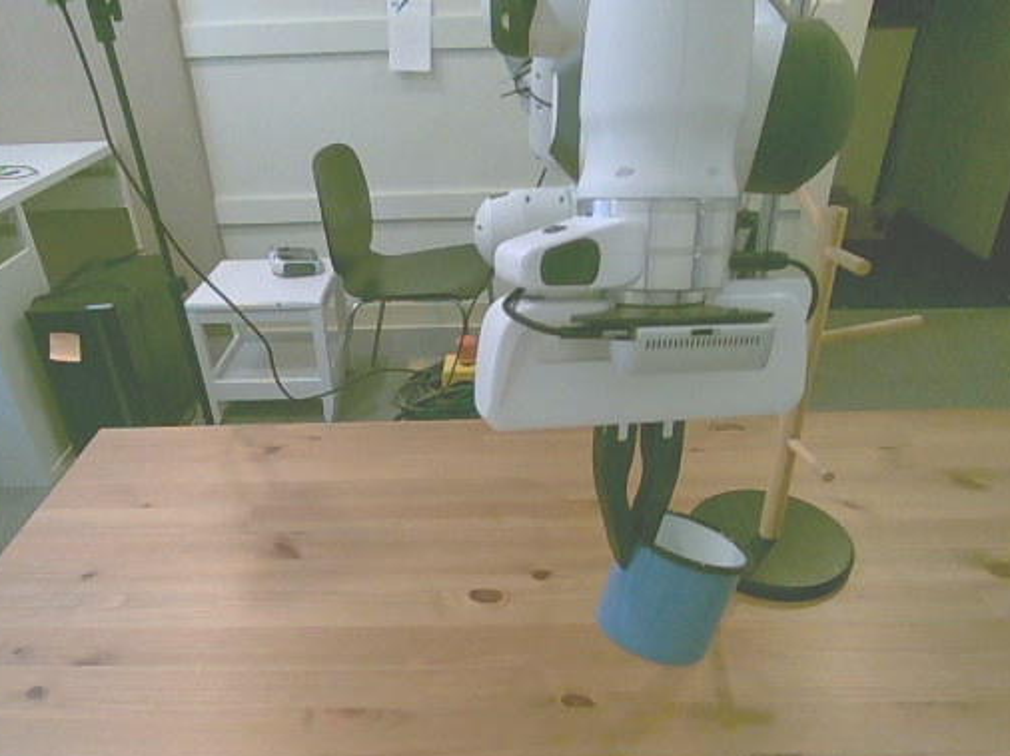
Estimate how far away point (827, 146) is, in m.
0.460
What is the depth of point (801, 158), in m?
0.461
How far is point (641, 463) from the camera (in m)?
0.487
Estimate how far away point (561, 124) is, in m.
0.451
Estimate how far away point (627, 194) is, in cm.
39.6
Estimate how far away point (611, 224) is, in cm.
40.4
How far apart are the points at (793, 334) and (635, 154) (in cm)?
14.8
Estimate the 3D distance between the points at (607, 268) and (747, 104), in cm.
10.6
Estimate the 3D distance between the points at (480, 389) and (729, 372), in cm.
14.8
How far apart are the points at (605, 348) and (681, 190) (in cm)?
9.2
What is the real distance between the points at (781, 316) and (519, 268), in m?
0.164
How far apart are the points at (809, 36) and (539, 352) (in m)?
0.241
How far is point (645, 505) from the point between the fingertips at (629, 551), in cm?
3.9
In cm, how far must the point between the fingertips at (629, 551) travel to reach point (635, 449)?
7.6
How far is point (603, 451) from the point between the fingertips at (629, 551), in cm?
7.6
